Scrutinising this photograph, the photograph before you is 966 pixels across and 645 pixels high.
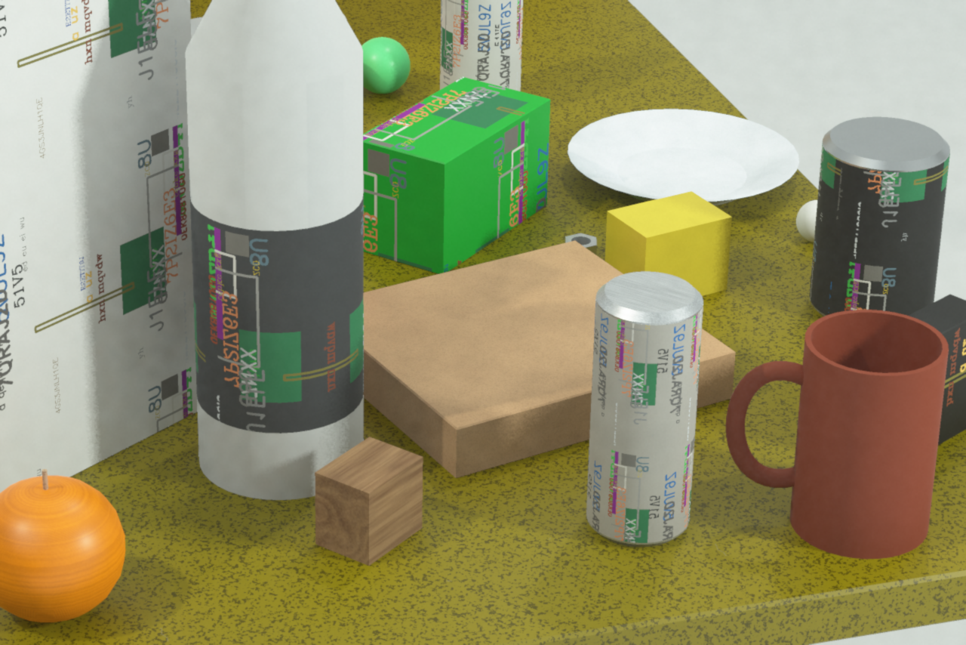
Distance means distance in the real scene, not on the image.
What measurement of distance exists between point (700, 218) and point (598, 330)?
0.974 feet

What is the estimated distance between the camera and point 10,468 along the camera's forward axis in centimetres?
136.2

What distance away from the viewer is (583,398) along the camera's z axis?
1431mm

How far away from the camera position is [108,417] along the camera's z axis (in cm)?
140.8

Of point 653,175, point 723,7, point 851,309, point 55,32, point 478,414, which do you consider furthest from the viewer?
point 723,7

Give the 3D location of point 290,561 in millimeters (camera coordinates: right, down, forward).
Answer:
(-97, 120, 1331)

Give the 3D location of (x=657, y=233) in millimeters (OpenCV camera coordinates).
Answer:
(103, -52, 1569)

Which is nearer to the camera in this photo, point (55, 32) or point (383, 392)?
point (55, 32)

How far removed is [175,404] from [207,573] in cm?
15.4

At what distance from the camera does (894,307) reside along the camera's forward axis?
155.6 centimetres

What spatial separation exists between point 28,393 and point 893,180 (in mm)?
509

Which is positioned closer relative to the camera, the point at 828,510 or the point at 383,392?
the point at 828,510

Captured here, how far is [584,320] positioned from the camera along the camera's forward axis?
4.941ft

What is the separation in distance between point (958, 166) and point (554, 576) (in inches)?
107.45

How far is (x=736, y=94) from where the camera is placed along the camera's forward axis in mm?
4178

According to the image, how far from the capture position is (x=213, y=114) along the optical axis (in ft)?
4.25

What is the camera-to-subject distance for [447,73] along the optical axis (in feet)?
6.00
